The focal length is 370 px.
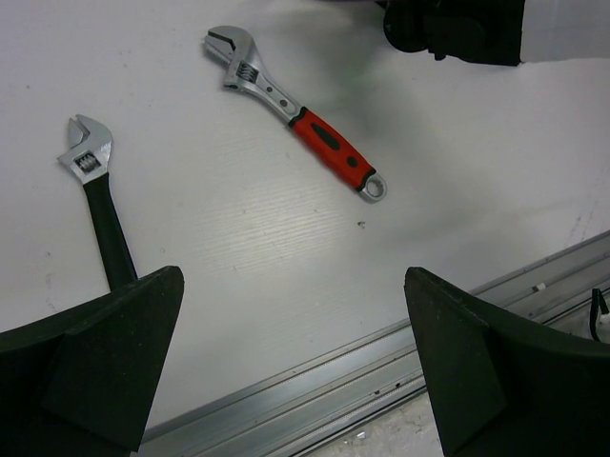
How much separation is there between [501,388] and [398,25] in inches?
13.67

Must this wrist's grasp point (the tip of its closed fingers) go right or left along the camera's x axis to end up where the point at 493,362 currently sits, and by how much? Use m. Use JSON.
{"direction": "right", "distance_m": 0.046}

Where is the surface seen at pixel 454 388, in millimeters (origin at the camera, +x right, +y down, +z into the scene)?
(40, 42, 101)

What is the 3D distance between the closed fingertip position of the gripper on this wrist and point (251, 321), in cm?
22.3

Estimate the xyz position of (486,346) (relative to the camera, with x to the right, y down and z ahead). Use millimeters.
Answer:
(40, 25, 82)

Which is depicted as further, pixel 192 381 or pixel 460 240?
pixel 460 240

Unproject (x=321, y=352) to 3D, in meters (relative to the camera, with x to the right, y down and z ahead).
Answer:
(0.014, 0.120, 0.374)

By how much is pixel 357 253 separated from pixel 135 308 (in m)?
0.310

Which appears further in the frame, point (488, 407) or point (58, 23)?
point (58, 23)

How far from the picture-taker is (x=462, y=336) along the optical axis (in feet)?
0.312

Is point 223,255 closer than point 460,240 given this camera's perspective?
Yes

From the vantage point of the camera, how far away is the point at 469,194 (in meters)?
0.462

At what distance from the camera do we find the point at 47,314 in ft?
1.002

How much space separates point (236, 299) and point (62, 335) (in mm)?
279

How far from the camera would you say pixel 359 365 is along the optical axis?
1.262 ft

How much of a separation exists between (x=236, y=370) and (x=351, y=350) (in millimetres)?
118

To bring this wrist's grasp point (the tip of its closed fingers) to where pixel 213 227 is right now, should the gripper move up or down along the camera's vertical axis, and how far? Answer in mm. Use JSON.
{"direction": "up", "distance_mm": 23}

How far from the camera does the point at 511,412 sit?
0.073 metres

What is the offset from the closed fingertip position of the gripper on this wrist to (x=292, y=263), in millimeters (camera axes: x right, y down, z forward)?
(-10, 14, 228)

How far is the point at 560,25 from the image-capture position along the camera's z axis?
9.95 inches

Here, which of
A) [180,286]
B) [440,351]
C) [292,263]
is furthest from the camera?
[292,263]

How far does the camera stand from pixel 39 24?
337 mm

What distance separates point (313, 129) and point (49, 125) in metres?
0.244

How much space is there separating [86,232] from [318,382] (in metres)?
0.257

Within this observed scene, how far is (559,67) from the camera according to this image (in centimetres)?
55.1

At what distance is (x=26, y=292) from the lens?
30.3 cm

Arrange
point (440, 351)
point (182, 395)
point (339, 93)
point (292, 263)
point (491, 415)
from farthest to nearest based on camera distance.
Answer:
point (339, 93), point (292, 263), point (182, 395), point (440, 351), point (491, 415)
